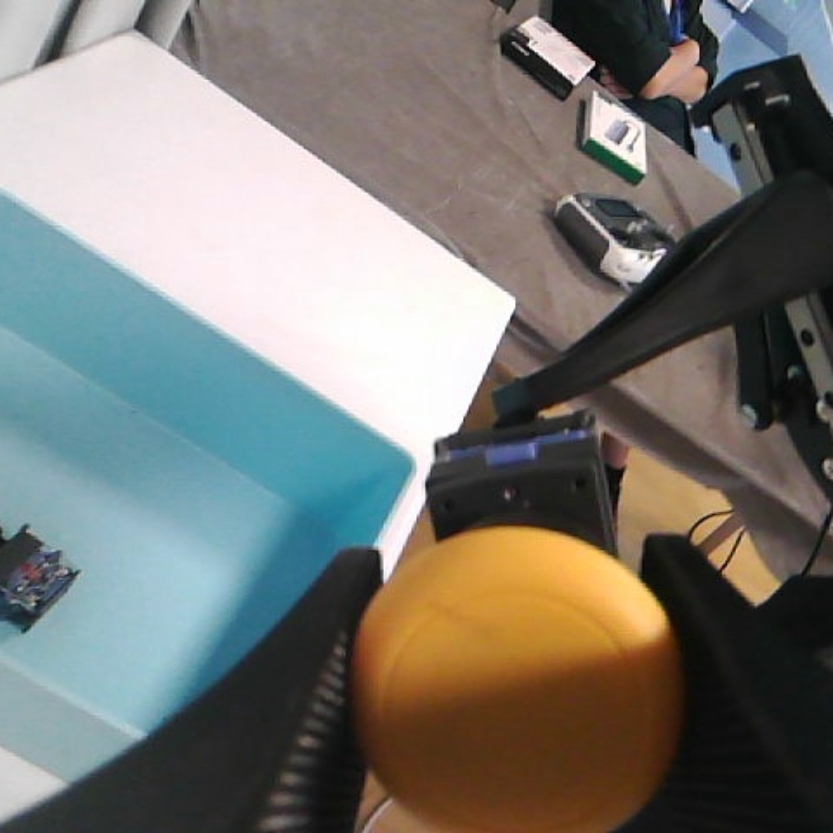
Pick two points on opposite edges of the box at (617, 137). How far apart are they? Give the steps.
Physical size ≈ 12.1 cm
Edge pixels: (583, 114), (645, 156)
Size in the image = √((645 - 583)² + (156 - 114)²) = 75 px
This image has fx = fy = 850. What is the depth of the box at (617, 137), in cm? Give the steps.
Distance = focal length · physical size / size in the image = 850 · 12.1 / 75 = 137.1 cm
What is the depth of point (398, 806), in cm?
9.6
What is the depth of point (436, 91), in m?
1.184
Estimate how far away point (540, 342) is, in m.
0.981
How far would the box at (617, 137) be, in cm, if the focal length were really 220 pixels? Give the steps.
Distance = focal length · physical size / size in the image = 220 · 12.1 / 75 = 35.5 cm
